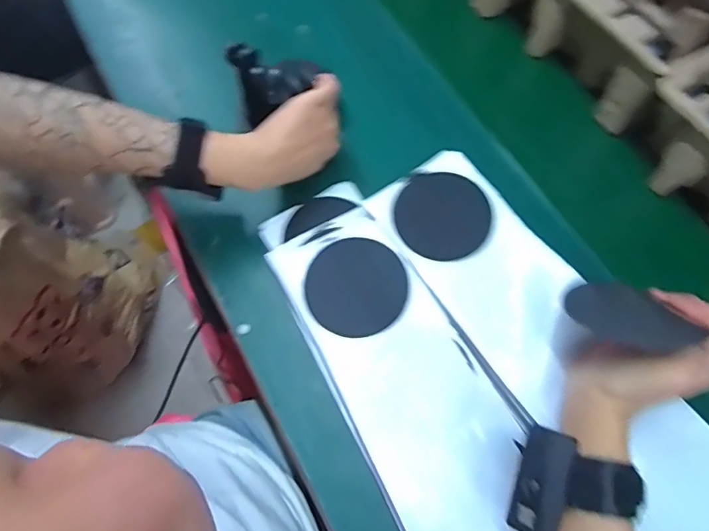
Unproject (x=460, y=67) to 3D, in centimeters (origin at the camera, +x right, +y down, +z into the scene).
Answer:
(15.5, -29.0, 72.0)

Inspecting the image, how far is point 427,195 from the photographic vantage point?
474 mm

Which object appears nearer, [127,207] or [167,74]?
[167,74]

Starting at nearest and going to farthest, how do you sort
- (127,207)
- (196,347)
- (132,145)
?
(132,145), (196,347), (127,207)

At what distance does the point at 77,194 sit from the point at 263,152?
1046 millimetres

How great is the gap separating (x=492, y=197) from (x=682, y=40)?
0.280 meters

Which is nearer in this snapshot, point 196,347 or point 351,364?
point 351,364

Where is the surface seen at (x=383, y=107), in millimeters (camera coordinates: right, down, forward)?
(41, -223, 696)

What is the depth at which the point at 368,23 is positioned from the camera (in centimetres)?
63.6

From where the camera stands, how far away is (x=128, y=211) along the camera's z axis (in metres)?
1.331

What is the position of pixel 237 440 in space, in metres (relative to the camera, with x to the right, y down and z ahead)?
(-0.122, 0.183, 0.522)

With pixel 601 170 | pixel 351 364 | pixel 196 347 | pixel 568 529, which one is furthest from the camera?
pixel 196 347

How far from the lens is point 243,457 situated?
51.2 cm

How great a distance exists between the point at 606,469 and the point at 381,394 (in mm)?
170

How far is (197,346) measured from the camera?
3.754ft

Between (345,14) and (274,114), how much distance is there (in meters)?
0.270

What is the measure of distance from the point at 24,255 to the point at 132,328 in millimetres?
452

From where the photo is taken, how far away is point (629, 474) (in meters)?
0.336

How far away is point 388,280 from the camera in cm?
44.5

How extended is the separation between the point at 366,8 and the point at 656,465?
0.591 meters

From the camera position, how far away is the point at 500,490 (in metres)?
0.360

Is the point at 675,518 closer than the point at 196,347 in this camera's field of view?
Yes

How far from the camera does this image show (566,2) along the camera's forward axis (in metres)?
0.535
